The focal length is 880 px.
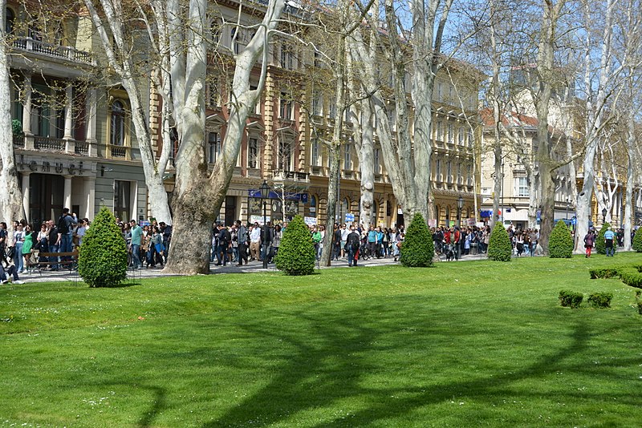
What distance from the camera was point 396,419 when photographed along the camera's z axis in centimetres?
773

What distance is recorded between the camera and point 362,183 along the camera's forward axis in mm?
36062

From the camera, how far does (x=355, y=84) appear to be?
44438 mm

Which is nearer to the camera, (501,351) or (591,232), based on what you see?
(501,351)

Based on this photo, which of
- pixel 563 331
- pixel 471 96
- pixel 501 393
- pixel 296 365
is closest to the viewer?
pixel 501 393

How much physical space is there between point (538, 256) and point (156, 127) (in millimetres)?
20820

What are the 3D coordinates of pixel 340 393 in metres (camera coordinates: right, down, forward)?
(0.20, 1.81, 8.88)

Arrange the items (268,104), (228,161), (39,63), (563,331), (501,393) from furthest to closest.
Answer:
1. (268,104)
2. (39,63)
3. (228,161)
4. (563,331)
5. (501,393)

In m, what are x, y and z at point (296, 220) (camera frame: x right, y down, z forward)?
(-0.69, 0.17, 24.78)

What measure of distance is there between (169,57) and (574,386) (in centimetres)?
1861

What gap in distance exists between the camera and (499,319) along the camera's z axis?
15.5 m

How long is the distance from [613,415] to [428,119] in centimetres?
2648

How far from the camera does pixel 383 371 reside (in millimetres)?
10070

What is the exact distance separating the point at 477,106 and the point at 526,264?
18117 millimetres

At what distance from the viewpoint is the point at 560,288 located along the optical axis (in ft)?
75.0

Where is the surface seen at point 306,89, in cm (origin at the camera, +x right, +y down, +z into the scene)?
(-81, -679, 4791)

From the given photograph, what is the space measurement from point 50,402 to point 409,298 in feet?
41.1

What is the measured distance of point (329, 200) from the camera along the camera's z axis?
3112 cm

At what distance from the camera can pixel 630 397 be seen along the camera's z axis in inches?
343

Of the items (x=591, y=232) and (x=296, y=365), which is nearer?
(x=296, y=365)

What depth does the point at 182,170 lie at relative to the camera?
76.6 feet

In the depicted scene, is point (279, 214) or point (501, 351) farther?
point (279, 214)

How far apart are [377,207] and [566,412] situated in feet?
189
